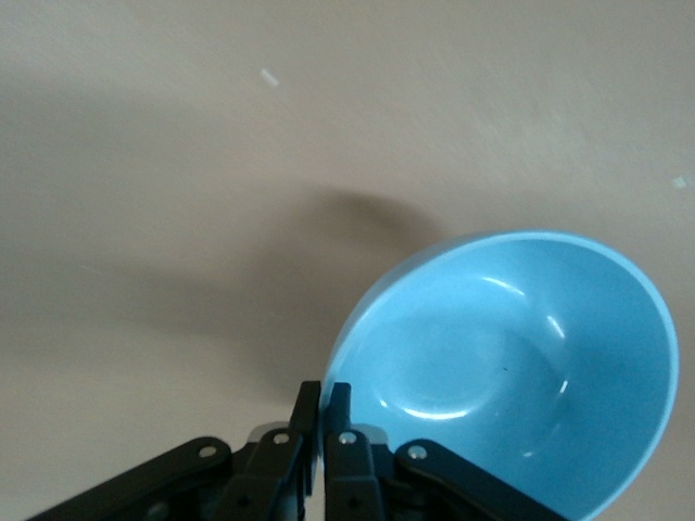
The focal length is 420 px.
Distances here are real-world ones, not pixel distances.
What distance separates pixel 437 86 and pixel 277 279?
12.9cm

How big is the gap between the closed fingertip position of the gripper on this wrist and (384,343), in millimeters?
43

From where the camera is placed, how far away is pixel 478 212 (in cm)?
23.3

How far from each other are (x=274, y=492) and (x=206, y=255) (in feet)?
0.51

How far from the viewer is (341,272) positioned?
0.765 feet

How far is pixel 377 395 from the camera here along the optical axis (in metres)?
0.19

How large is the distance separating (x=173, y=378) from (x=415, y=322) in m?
0.15

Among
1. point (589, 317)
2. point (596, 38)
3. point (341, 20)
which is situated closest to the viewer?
point (589, 317)

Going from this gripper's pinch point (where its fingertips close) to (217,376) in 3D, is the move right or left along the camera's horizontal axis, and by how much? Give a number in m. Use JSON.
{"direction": "left", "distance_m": 0.067}

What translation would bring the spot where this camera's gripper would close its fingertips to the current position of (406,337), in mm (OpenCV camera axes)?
(35, -30, 22)

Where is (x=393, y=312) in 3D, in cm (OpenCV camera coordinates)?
(1.8, 2.0, 18.1)

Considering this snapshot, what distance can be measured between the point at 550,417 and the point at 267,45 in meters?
0.21

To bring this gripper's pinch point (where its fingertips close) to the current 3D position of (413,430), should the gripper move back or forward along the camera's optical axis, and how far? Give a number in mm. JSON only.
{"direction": "forward", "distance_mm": 28}

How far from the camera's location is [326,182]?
0.22m

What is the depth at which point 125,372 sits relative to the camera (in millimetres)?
237

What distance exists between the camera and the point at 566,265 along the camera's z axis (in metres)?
0.17

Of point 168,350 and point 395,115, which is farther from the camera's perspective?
point 168,350

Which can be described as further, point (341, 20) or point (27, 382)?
point (27, 382)

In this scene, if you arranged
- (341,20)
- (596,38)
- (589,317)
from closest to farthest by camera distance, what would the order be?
(589,317) < (341,20) < (596,38)

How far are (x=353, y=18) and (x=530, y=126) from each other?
0.11 meters

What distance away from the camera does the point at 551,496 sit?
0.17 meters

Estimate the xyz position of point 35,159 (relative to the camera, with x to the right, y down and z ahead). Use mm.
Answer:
(-151, -51, 200)

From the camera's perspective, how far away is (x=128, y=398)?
0.24 meters

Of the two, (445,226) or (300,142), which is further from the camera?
(445,226)

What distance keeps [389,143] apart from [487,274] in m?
0.08

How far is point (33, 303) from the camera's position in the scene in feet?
0.72

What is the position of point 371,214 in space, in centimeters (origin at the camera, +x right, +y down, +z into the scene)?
(1.1, -2.7, 22.5)
